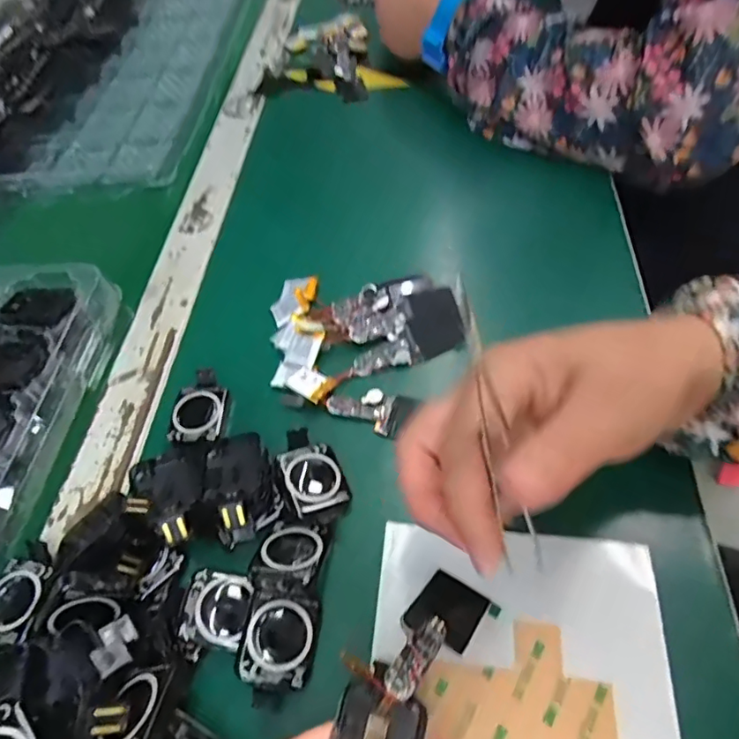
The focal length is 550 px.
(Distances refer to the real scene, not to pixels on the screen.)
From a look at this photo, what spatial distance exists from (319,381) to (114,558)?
0.460ft

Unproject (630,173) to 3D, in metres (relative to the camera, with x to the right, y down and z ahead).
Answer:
(0.197, -0.148, 0.415)

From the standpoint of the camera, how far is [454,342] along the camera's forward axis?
34.7 centimetres

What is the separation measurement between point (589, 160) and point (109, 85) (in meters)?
0.503

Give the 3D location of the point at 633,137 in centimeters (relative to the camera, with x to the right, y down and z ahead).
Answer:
(18.8, -16.5, 39.2)

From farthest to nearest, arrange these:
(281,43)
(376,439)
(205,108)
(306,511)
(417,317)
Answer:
1. (281,43)
2. (205,108)
3. (417,317)
4. (376,439)
5. (306,511)

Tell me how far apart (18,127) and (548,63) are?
50.6cm

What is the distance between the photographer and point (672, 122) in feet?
1.197

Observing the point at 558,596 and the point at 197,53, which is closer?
the point at 558,596

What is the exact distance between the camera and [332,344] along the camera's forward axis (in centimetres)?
34.9

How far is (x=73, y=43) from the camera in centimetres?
64.7

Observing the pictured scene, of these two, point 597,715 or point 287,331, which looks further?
point 287,331

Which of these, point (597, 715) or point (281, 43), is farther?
point (281, 43)

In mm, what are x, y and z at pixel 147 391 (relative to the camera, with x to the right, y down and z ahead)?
(-141, 14, 350)

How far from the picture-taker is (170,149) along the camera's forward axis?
20.46 inches

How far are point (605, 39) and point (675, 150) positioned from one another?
0.106 metres

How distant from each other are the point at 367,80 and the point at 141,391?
1.275ft

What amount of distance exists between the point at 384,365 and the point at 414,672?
0.173 m

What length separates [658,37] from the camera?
359 mm

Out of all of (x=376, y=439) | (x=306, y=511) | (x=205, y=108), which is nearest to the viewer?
(x=306, y=511)

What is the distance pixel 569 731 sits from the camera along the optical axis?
224mm

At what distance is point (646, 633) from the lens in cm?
23.9

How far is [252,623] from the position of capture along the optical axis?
24.4 centimetres
